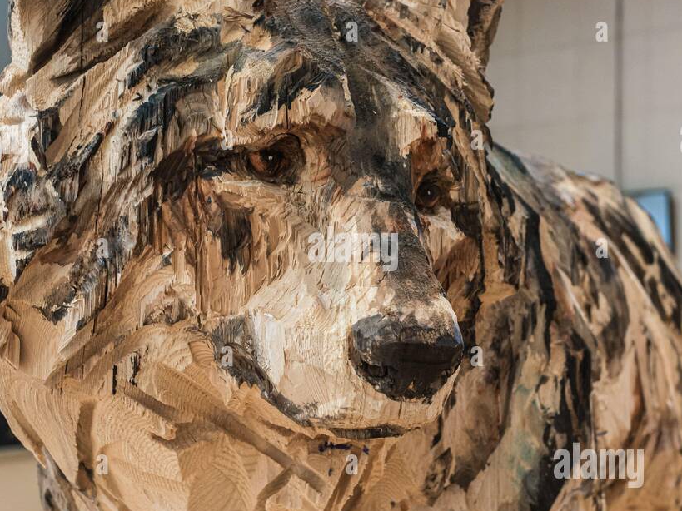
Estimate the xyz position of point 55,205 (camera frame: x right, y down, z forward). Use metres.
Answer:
(-0.29, -0.05, 1.01)

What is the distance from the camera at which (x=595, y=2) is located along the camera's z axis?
3.53 m

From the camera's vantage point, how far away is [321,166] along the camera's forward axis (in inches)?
38.5

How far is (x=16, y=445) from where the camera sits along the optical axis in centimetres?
387

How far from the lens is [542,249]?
141cm

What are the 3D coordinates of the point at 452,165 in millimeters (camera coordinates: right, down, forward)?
(119, -96, 1044)

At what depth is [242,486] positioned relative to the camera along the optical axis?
110cm

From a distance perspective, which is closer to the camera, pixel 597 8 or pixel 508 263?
pixel 508 263

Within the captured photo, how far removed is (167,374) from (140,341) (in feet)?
0.15

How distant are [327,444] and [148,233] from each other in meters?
0.31

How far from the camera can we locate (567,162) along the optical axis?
13.6 ft

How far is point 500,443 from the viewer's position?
49.0 inches

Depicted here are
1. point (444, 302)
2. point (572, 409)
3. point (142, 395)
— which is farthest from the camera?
point (572, 409)

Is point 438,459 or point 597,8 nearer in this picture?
point 438,459

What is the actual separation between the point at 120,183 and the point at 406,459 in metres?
0.47

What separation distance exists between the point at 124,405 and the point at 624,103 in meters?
3.33

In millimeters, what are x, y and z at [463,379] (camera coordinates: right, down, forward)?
(153, 155, 1216)

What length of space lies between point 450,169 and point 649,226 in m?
1.19

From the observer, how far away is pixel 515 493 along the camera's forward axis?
124cm

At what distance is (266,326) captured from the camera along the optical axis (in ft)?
3.09

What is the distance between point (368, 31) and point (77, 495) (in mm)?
680

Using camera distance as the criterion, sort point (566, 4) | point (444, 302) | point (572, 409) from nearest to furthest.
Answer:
point (444, 302)
point (572, 409)
point (566, 4)
